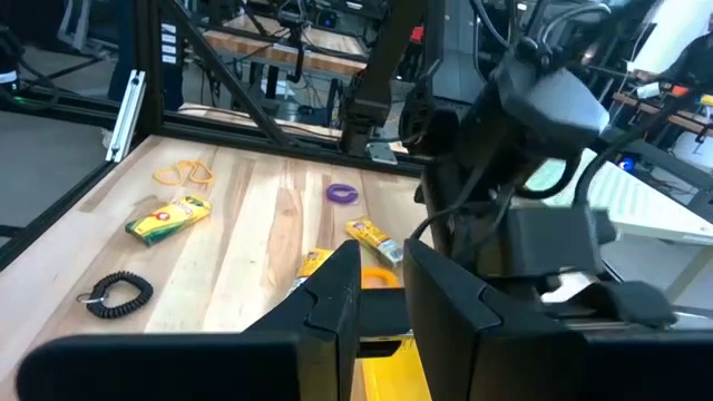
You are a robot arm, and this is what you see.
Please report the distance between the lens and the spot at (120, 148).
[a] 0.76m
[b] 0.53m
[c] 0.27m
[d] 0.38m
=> b
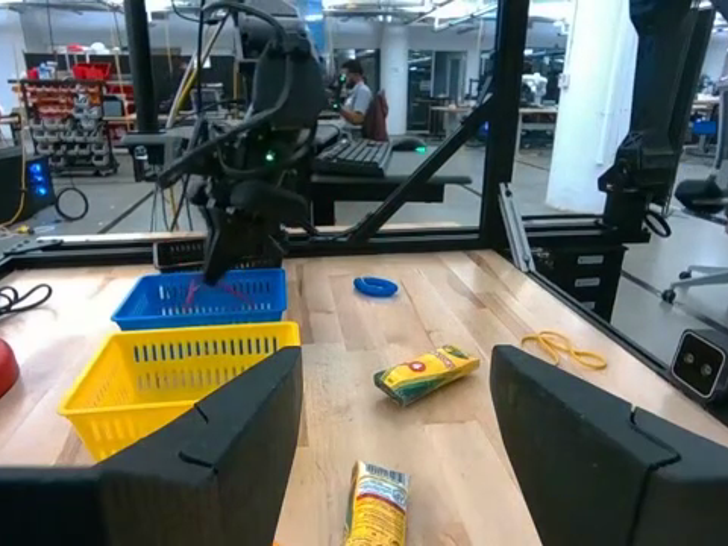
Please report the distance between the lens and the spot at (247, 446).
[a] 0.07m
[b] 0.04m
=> a
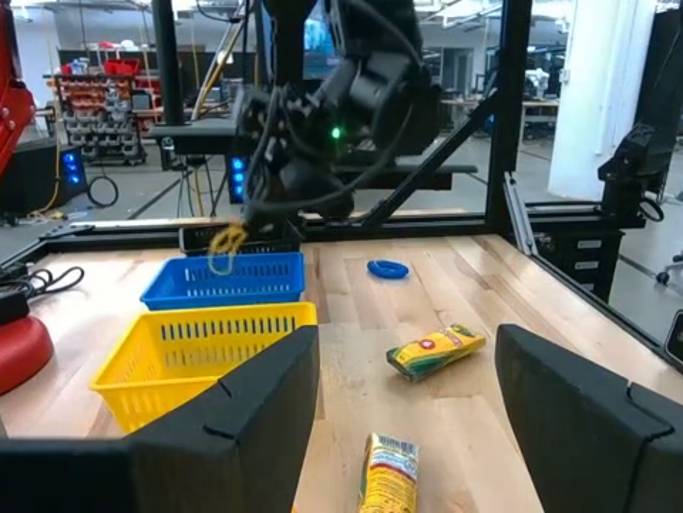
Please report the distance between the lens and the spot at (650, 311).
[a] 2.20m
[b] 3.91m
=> a
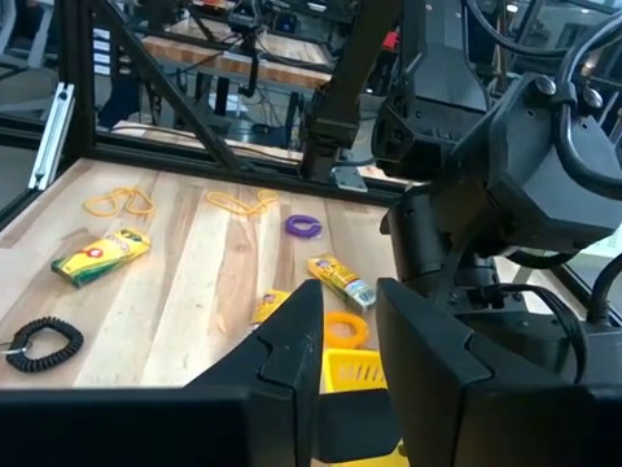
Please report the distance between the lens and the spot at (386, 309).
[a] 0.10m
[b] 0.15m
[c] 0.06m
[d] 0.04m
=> a
